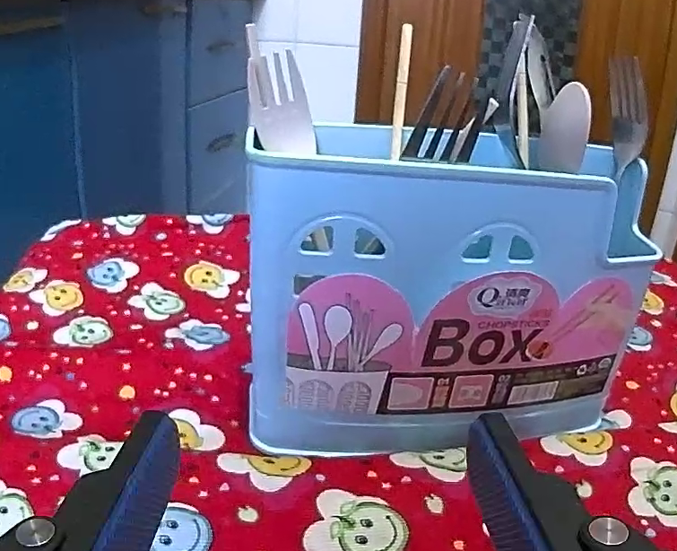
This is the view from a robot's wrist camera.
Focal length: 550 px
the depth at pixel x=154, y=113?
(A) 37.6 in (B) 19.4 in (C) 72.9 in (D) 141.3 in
A

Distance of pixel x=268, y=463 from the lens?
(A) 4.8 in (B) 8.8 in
B

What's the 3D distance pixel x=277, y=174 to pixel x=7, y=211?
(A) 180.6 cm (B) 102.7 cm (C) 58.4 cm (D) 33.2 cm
C

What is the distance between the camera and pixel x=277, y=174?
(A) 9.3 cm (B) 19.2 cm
B

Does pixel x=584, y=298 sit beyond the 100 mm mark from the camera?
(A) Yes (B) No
A

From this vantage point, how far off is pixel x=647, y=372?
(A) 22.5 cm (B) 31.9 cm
B

